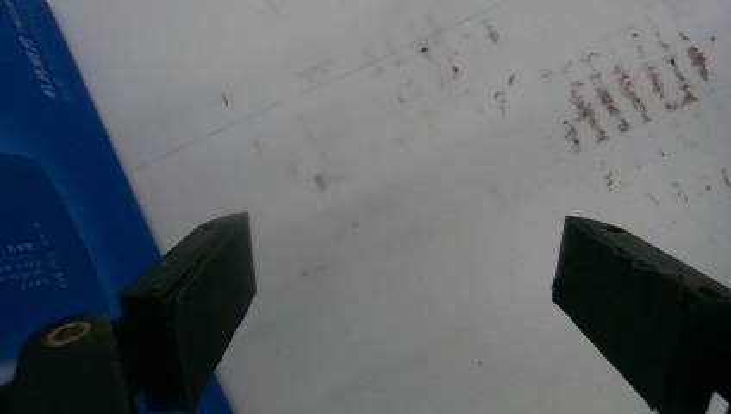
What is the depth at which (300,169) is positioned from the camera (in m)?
0.173

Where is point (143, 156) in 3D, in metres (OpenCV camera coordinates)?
(-0.103, -0.024, 0.173)

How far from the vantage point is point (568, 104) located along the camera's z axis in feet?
0.561

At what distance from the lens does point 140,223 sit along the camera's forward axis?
168mm

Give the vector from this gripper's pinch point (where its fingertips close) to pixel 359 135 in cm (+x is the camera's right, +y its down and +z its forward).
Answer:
(-1.3, -4.1, 5.9)

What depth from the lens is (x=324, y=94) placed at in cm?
17.2

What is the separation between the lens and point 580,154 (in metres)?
0.171

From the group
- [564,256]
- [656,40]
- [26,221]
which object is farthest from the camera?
[656,40]

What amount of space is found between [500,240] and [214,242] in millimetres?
131

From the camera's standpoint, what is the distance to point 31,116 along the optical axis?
0.131 m

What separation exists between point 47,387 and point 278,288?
4.90 inches

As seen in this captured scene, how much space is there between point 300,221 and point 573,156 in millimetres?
129

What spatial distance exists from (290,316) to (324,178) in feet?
0.217

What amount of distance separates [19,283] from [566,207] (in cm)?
20.1

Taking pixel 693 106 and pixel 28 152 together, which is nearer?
pixel 28 152

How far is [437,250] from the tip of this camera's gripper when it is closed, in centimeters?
6.5

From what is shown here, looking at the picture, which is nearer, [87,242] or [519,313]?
[87,242]

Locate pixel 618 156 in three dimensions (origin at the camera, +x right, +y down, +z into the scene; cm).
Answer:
(11.6, -2.4, 17.1)

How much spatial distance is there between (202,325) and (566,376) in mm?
170

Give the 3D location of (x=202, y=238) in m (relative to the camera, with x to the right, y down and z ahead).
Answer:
(-0.037, 0.007, 0.084)

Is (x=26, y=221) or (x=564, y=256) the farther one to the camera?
(x=26, y=221)

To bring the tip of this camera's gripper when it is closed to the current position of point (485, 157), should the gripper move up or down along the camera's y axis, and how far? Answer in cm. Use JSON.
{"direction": "up", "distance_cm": 3.0}

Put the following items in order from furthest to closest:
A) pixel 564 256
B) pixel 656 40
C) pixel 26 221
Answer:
pixel 656 40
pixel 26 221
pixel 564 256

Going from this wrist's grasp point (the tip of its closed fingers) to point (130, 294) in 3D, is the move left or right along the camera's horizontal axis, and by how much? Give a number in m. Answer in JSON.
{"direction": "left", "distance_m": 0.049}

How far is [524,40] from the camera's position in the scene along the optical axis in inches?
6.72

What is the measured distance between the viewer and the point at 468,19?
0.171 m

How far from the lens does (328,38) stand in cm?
17.2
